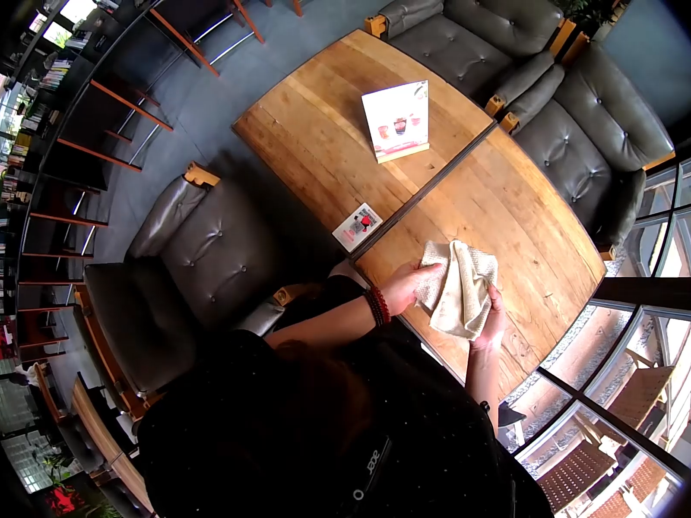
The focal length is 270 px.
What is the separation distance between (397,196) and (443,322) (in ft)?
1.25

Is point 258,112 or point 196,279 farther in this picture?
point 196,279

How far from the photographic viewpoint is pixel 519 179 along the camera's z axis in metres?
0.63

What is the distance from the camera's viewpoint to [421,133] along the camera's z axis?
61.4cm

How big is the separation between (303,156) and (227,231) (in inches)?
20.19

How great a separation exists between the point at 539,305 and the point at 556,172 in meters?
0.65

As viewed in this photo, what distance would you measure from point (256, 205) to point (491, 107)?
101.1cm

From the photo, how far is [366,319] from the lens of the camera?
1.282 feet

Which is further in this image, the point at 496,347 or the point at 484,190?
the point at 484,190

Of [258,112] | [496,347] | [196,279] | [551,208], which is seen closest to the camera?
[496,347]

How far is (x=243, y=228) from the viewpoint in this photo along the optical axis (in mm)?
1027

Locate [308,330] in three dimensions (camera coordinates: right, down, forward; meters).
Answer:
(-0.054, 0.106, 0.379)

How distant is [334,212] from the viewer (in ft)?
2.30

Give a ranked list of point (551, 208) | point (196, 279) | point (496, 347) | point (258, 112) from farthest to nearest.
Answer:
point (196, 279), point (258, 112), point (551, 208), point (496, 347)

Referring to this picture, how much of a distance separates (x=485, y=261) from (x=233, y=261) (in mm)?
910

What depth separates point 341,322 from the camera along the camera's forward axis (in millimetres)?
387

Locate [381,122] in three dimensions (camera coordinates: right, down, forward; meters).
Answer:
(0.083, -0.319, 0.559)

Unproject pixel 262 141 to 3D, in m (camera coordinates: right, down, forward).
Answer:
(-0.259, -0.366, 0.742)

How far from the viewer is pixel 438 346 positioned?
64.2 centimetres

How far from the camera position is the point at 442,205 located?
0.66m

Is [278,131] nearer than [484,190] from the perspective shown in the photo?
No

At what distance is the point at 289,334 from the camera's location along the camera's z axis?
1.231 ft

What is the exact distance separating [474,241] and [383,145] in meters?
0.35
